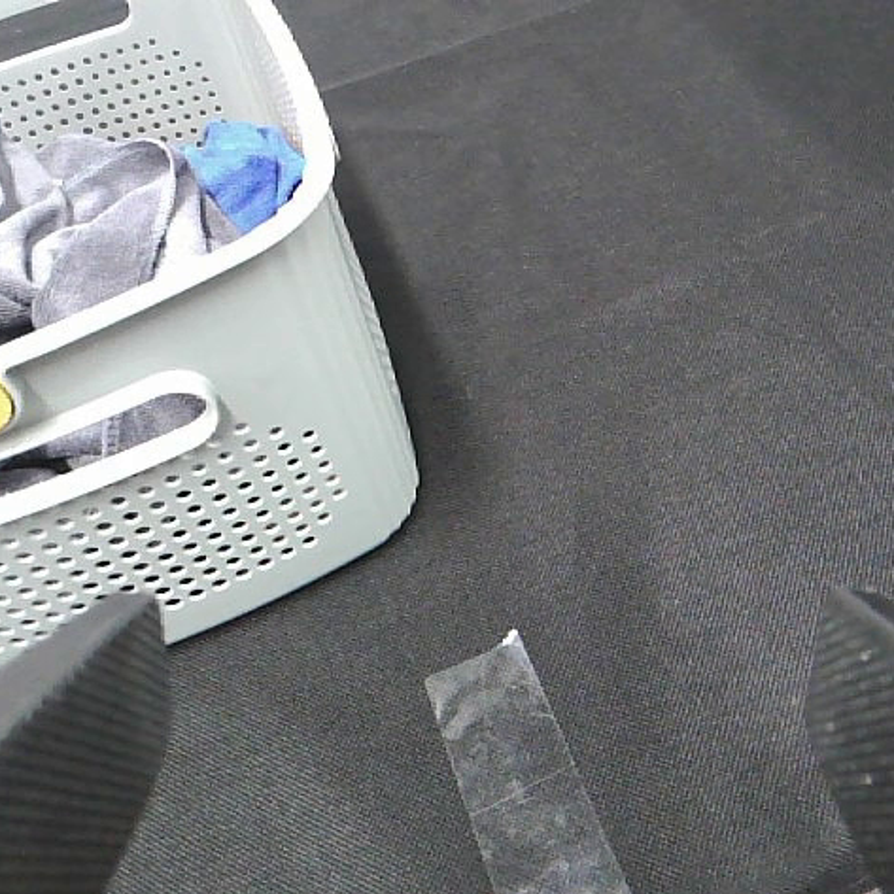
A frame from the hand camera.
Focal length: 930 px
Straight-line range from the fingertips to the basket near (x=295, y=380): 0.235 m.
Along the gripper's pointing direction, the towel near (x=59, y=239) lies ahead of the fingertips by 0.342 m.
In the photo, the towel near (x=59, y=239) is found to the left of the gripper.
